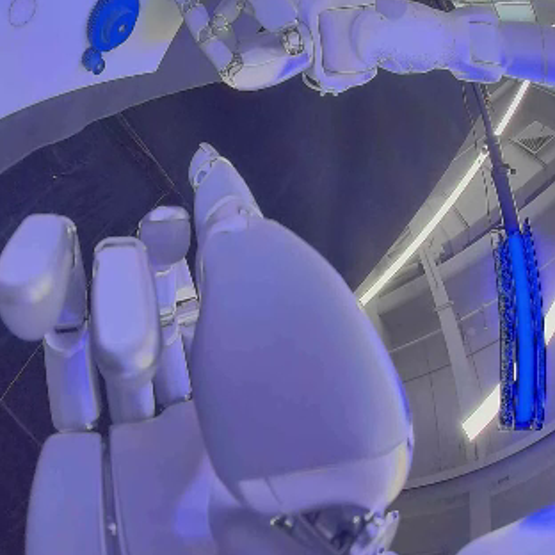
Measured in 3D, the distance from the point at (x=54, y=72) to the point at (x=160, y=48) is 19 cm.
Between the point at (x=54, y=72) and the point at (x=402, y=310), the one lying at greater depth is the point at (x=402, y=310).
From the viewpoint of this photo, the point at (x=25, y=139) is 14 cm away.
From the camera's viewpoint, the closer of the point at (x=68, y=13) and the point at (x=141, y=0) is the point at (x=68, y=13).
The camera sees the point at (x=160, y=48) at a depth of 26 cm.
